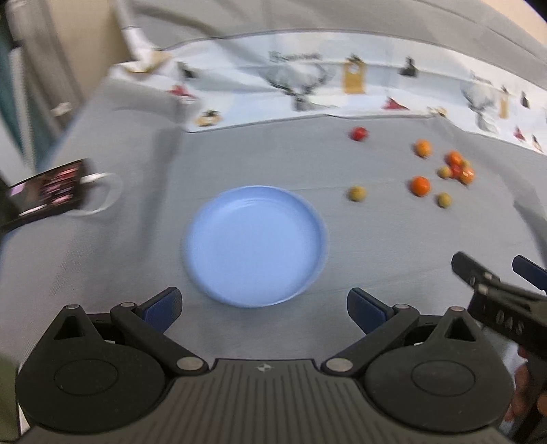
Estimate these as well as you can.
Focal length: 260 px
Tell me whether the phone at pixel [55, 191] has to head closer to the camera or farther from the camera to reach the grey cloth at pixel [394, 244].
farther

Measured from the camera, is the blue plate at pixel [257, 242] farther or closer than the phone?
farther

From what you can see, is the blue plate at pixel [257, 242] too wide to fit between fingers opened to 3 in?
yes

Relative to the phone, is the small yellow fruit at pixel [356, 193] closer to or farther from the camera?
farther

